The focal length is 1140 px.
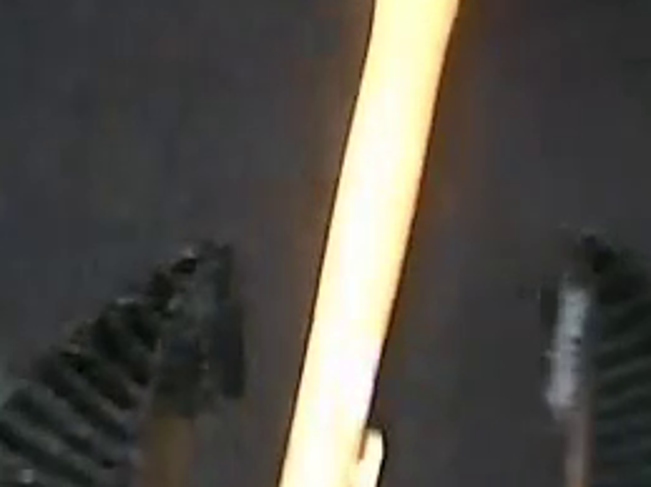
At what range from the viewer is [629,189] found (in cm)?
17.0

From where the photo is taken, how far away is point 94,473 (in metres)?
0.100

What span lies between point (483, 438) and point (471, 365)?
0.013m

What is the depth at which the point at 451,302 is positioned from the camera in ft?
0.579

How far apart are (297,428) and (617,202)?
0.059 m

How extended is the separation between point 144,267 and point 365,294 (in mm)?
35

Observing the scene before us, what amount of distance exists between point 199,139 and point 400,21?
0.035 metres

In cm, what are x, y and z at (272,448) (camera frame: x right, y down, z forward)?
(-0.8, 3.2, 18.6)

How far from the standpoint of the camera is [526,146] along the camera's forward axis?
168mm

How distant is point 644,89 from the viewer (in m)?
0.165

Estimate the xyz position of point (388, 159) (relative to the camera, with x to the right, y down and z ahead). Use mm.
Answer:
(9, -12, 162)

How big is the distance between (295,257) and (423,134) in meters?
0.028

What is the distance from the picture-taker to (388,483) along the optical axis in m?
0.187

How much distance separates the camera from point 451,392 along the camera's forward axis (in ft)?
0.596

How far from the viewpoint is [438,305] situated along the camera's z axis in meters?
0.177

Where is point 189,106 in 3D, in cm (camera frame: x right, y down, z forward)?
(-2.0, -2.0, 16.7)

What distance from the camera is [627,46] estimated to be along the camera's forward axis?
16.3 centimetres

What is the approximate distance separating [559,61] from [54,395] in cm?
9.0
